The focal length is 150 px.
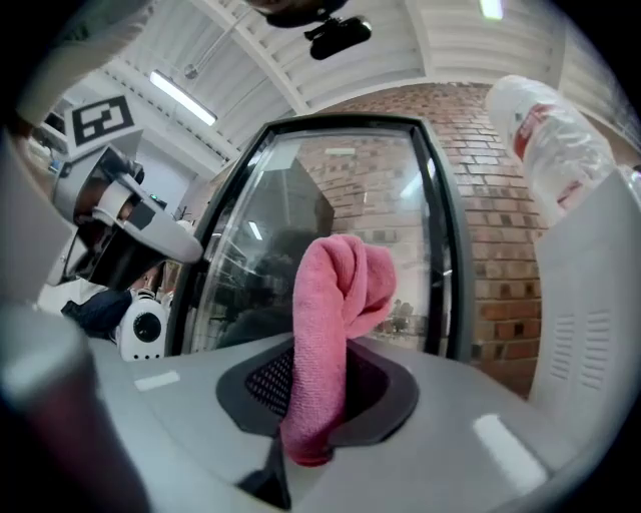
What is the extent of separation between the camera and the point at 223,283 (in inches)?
7.92

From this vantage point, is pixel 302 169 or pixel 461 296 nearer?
pixel 461 296

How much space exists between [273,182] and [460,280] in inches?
12.13

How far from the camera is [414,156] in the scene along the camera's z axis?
20.9 centimetres

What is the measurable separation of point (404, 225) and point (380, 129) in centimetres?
22.2

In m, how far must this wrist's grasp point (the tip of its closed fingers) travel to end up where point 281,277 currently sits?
0.103

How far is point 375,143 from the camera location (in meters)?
0.239

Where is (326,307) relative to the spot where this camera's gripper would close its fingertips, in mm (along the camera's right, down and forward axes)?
(9, -24, -24)

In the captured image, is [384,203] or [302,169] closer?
[384,203]

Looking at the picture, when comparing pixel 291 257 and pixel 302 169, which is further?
pixel 302 169

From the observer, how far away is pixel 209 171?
227.5cm

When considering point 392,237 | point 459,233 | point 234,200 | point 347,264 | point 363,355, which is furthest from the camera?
point 234,200

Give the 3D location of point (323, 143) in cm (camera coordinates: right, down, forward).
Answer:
(0.2, -23.1, 26.7)

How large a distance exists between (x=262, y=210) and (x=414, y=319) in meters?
0.262

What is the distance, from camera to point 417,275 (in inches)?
6.23

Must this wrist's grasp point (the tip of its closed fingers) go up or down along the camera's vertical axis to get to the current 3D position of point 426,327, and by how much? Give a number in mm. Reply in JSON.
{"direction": "down", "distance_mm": 24}

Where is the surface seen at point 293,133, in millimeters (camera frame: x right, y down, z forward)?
(-64, -277, 283)

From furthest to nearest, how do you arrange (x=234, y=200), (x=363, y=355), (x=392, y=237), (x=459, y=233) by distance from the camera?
(x=234, y=200), (x=392, y=237), (x=459, y=233), (x=363, y=355)

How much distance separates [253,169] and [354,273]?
28.5 centimetres

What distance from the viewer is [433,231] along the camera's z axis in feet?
0.536

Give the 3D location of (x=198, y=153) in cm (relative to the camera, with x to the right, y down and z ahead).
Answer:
(-227.8, -189.9, 200.4)

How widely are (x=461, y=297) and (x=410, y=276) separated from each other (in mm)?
60

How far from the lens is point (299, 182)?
9.60 inches

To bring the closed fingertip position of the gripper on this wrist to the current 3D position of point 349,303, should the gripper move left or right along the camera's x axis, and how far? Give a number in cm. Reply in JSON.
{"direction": "right", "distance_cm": 2.4}

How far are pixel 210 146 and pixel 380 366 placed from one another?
11.919ft

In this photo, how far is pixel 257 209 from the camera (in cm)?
23.8

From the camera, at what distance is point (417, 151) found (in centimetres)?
20.8
